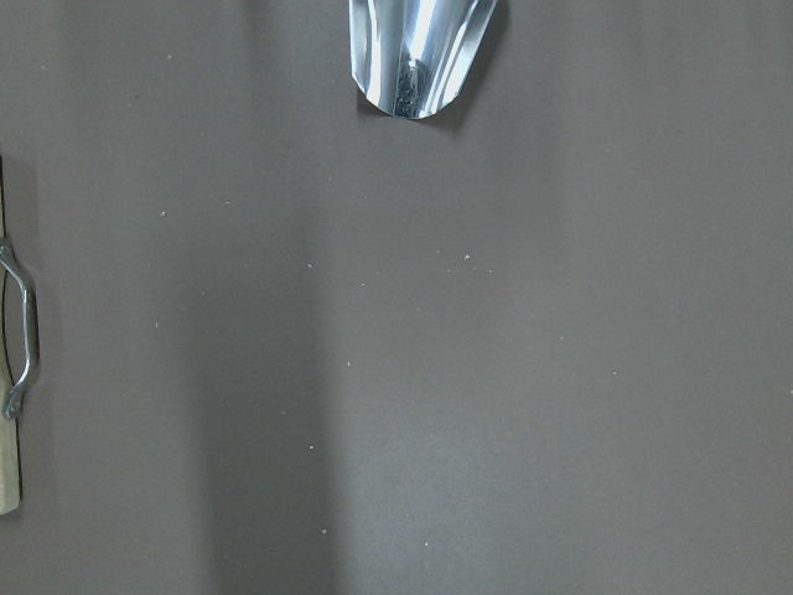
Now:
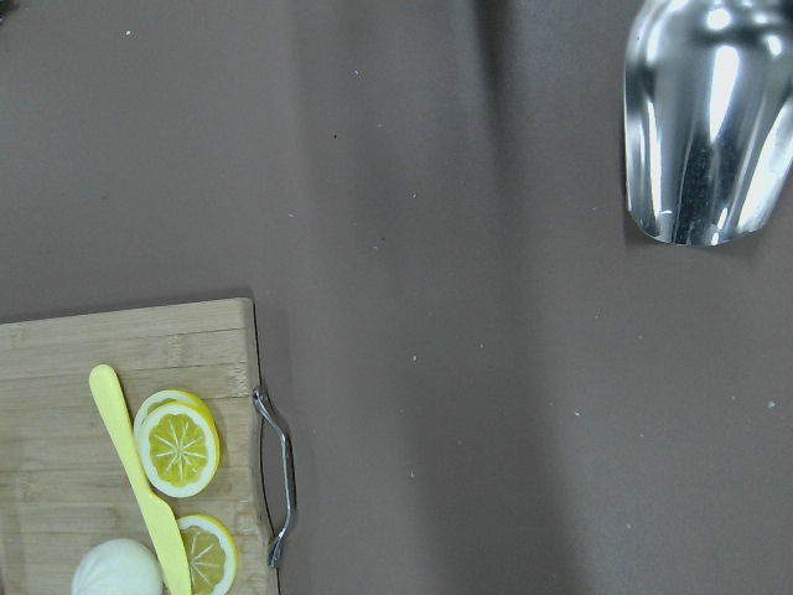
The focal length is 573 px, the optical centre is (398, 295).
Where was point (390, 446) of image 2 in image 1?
[136, 298]
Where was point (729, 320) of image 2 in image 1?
[437, 185]
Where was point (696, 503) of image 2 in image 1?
[404, 342]
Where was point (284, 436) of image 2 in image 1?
[26, 289]
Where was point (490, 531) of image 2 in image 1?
[227, 374]
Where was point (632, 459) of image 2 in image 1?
[354, 305]
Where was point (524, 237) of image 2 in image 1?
[270, 103]
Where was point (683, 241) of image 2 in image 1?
[401, 112]
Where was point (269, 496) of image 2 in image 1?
[10, 350]
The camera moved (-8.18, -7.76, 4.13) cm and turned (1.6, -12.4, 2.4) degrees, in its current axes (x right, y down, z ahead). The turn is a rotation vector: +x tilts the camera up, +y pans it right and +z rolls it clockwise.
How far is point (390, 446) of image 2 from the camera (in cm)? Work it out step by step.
In image 1: (136, 298)
Lens distortion: small
Without the rotation = (136, 298) rotated by (-1.6, 12.4, -2.4) degrees = (275, 321)
Shift in y = 321 - 446 = -125 px
Pixels from centre = 321 - 295 = 26 px
Depth = (focal length * move down - pixels from centre * move ahead) / shift = (573 * (-7.76) - 26 * 4.13) / (-125) = (-4446.48 - 107.38) / (-125) = -4553.86 / (-125) = 36.4 cm
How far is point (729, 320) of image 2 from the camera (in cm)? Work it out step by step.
In image 1: (437, 185)
Lens distortion: small
Without the rotation = (437, 185) rotated by (-1.6, 12.4, -2.4) degrees = (560, 193)
Shift in x = 560 - 729 = -169 px
Pixels from centre = 560 - 398 = 162 px
Depth = (focal length * move right - pixels from centre * move ahead) / shift = (573 * (-8.18) - 162 * 4.13) / (-169) = (-4687.14 - 669.06) / (-169) = -5356.2 / (-169) = 31.7 cm
